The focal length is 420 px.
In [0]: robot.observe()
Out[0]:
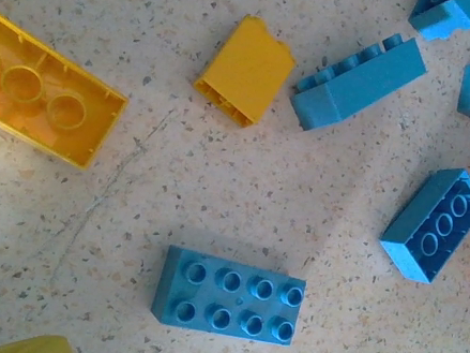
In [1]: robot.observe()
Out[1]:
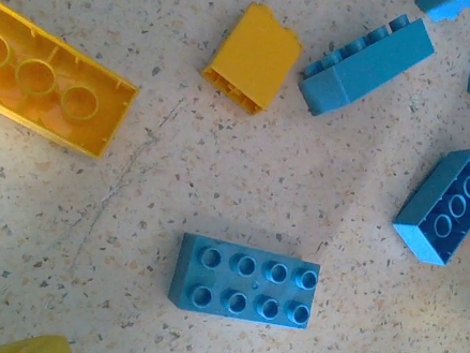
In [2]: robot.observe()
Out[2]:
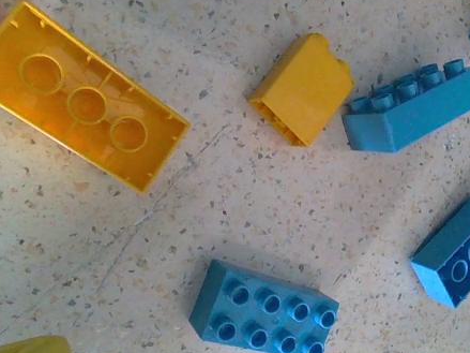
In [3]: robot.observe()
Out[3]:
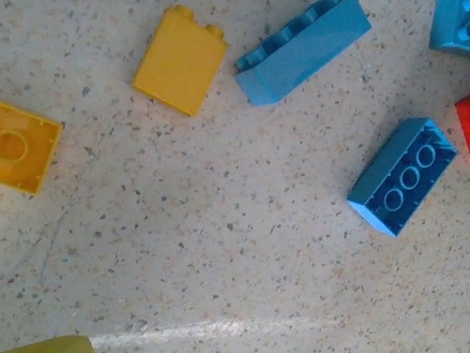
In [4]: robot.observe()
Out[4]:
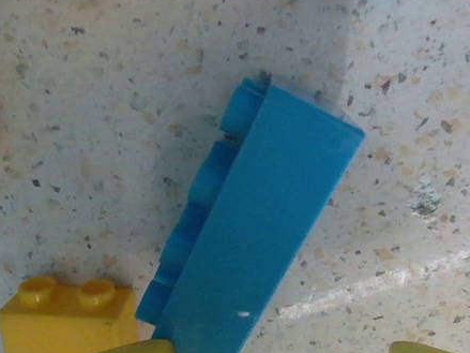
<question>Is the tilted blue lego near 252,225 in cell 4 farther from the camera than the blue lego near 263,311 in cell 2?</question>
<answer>Nope</answer>
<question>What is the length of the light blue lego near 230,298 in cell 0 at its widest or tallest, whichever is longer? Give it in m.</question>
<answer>0.066 metres</answer>
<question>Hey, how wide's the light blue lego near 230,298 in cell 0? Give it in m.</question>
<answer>0.031 metres</answer>
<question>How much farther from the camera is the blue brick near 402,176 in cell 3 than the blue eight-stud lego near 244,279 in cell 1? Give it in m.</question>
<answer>0.051 metres</answer>
